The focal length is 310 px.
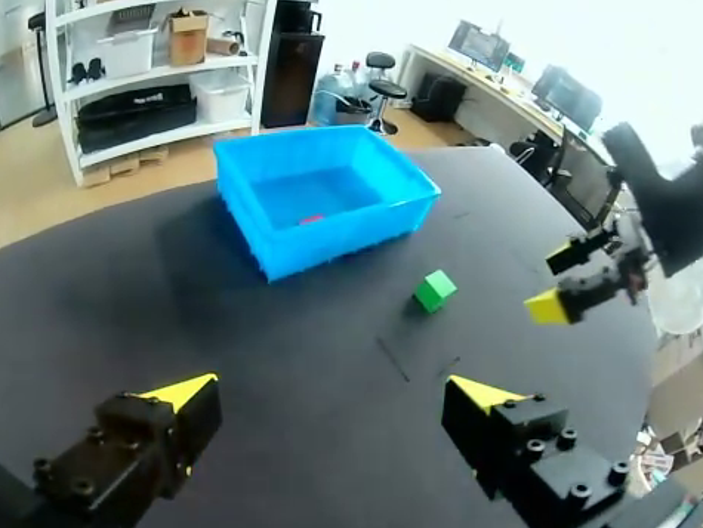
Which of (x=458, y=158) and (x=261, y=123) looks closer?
(x=458, y=158)

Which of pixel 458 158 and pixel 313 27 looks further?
pixel 313 27

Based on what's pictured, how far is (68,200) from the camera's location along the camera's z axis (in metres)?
1.102

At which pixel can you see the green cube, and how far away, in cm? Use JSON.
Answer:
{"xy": [434, 289], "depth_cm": 31.5}

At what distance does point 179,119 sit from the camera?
141.1cm

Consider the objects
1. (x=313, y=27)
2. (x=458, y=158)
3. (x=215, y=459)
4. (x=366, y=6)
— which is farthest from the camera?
(x=366, y=6)

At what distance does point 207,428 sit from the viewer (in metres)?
0.097

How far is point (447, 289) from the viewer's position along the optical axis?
1.048ft

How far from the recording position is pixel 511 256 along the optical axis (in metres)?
0.445

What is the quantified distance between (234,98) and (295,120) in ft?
1.828

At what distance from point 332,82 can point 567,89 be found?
76.51 inches

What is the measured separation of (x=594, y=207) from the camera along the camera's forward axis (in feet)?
4.713

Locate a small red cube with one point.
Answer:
(313, 219)

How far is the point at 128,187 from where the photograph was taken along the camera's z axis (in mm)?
1267

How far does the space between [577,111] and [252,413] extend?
286.4 cm

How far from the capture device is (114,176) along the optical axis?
4.217 feet

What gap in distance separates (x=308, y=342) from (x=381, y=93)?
226.3 cm

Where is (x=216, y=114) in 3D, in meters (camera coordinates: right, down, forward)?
(-0.760, -0.866, 1.523)

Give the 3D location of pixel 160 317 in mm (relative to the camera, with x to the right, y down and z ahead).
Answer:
(-175, 49, 246)
